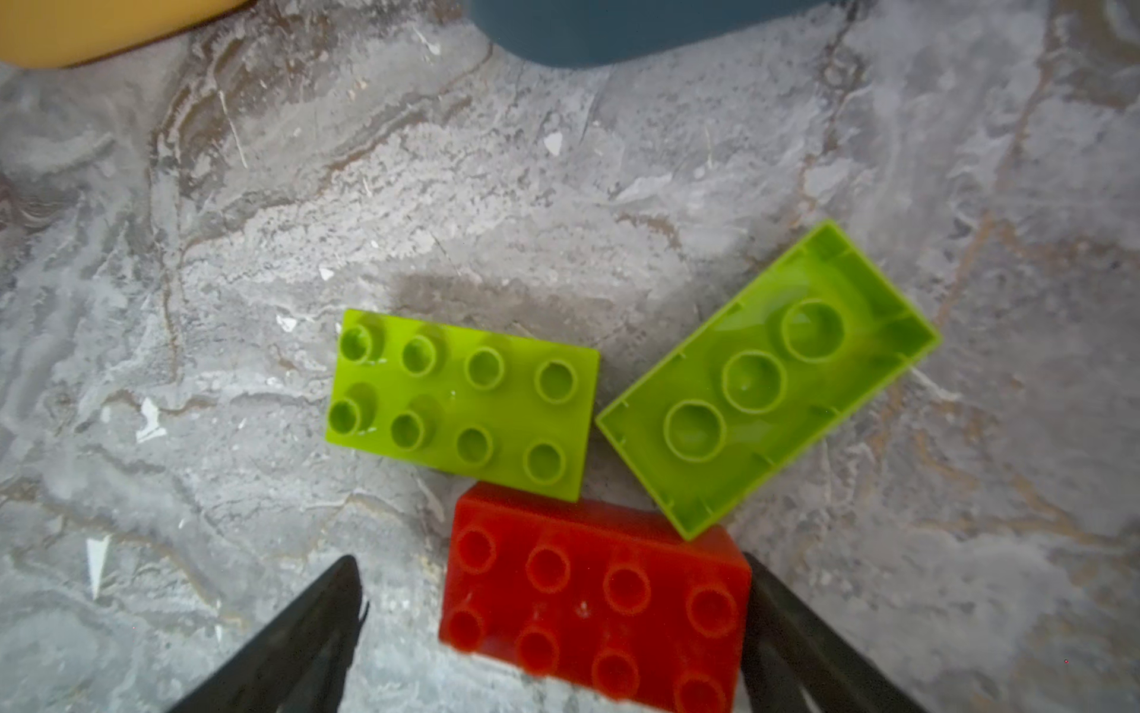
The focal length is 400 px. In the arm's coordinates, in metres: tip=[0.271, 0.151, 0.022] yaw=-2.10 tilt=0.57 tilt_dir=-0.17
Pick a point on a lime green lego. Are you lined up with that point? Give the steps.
Lime green lego: at (821, 333)
Going straight down, the gripper lands at: (537, 576)
Gap right in the image: about 0.062 m
Gap up in the image: about 0.052 m
Image right, in the arm's axes = (cos(yaw), sin(yaw)) = (cos(-2.10), sin(-2.10)) = (-0.505, -0.863)
Image up, in the arm's axes = (-sin(yaw), cos(yaw)) = (0.863, -0.505)
Move = gap right * image right + gap up * image up = 0.062 * (-0.505, -0.863) + 0.052 * (0.863, -0.505) = (0.014, -0.080) m
Target = tip + move = (0.271, 0.151) + (0.014, -0.080) = (0.285, 0.071) m
Length of the move = sqrt(0.014^2 + (-0.080)^2) = 0.081 m
Lined up (within 0.02 m)? 0.081 >= 0.02, so no
